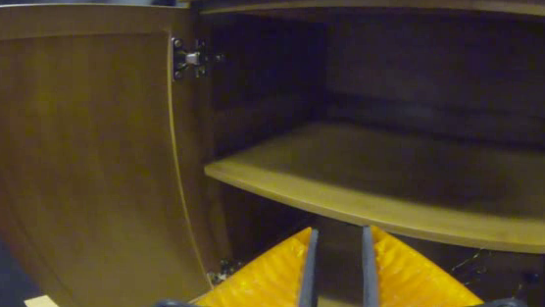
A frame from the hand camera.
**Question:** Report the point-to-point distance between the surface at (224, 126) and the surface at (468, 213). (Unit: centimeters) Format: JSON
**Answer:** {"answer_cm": 33.9}

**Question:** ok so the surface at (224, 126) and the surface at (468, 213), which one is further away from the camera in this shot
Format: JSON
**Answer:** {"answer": "surface at (224, 126)"}

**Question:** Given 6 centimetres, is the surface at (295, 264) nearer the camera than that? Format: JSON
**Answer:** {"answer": false}

